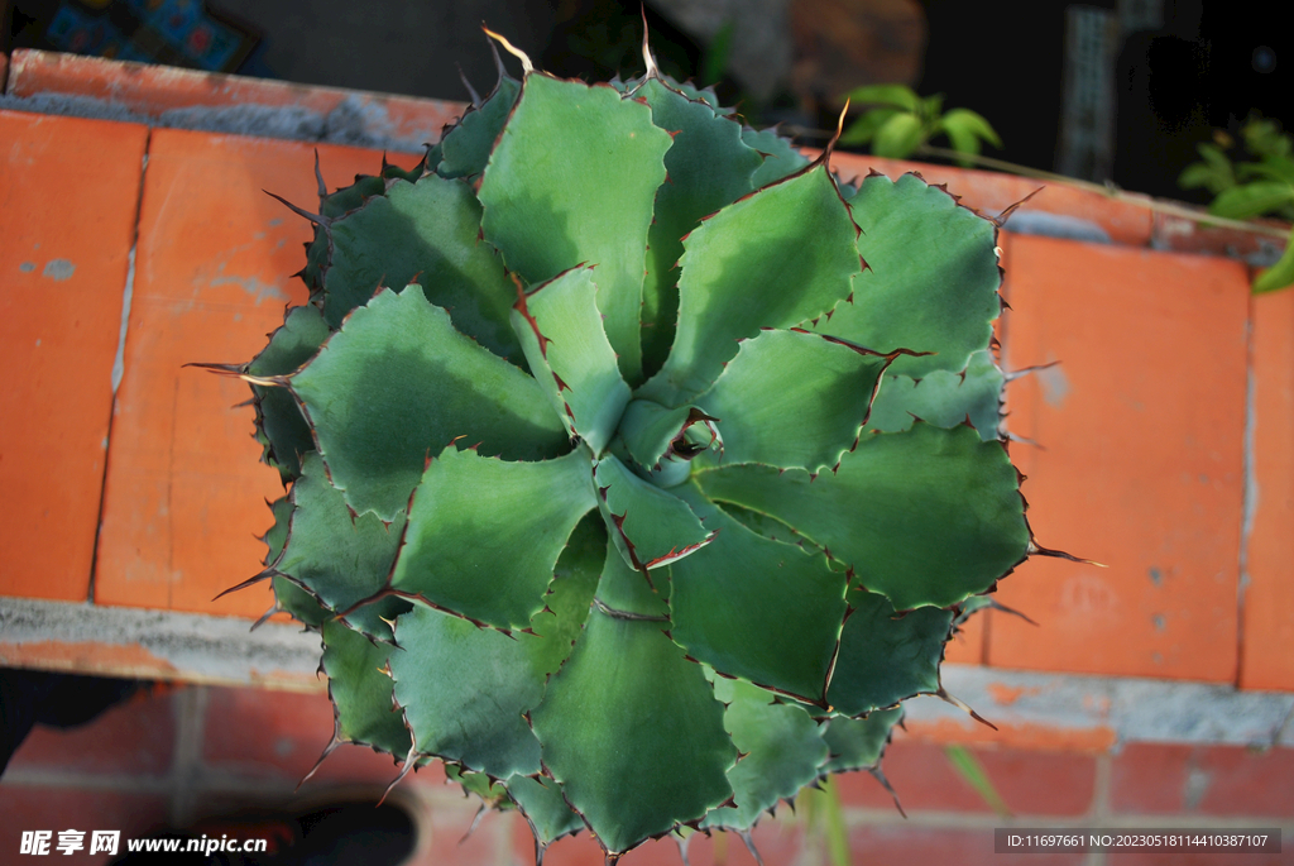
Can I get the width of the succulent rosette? ~26.8 centimeters.
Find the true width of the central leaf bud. ~3.9 centimeters.
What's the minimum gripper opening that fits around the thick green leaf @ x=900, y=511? ~6.1 centimeters.
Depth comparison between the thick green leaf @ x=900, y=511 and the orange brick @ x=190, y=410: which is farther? The orange brick.
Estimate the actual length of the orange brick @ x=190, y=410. ~23.9 centimeters.
